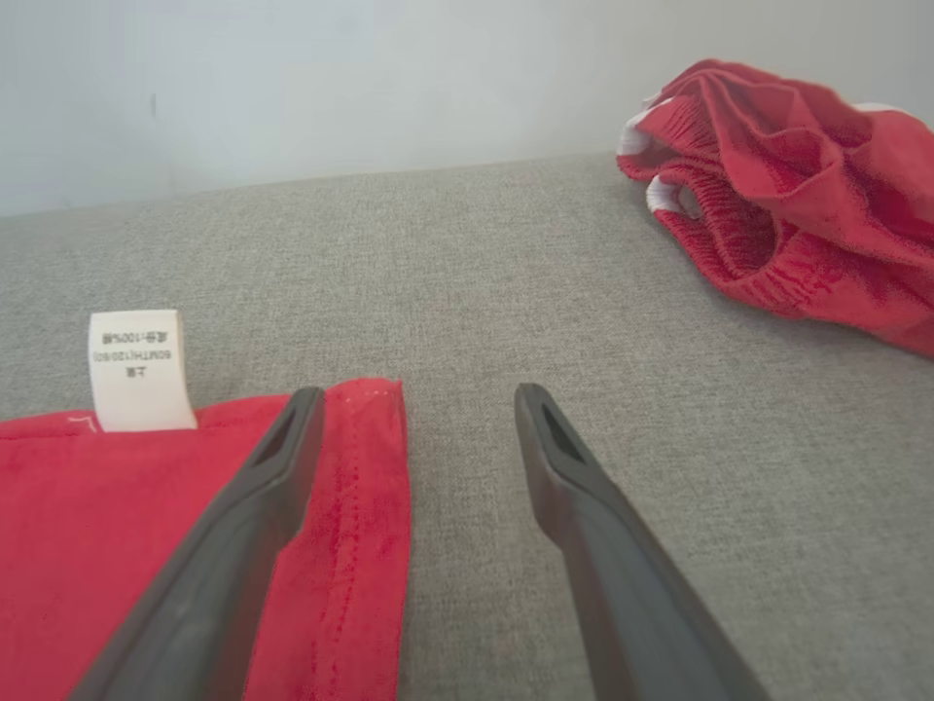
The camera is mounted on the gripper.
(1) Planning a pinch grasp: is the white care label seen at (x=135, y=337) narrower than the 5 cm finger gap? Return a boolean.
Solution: true
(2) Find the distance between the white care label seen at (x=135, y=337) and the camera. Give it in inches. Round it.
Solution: 5 in
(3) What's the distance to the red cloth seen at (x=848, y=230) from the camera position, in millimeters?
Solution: 131 mm
